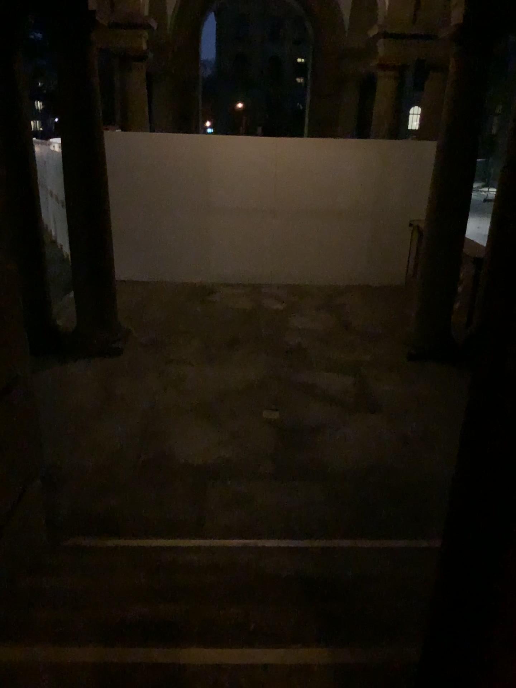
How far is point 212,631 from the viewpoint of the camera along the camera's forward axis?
192cm

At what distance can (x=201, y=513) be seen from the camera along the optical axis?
11.6ft

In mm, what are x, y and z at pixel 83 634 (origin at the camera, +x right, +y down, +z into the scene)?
(-582, 998, 1906)

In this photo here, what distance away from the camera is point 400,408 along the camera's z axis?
495 centimetres

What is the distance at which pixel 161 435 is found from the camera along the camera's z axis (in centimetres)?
444

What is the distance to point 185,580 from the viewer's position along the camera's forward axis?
8.12 ft

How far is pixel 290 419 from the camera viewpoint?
4.74 metres

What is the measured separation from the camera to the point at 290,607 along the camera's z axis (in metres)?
2.17

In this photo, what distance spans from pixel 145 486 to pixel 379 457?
1.71 metres

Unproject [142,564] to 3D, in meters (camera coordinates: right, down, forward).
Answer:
(-0.54, 1.08, 2.70)

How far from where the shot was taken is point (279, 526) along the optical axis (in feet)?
11.2

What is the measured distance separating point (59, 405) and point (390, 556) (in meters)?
3.08

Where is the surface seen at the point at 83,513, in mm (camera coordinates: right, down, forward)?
(-1058, 1077, 3465)

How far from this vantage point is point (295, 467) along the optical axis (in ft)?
13.4
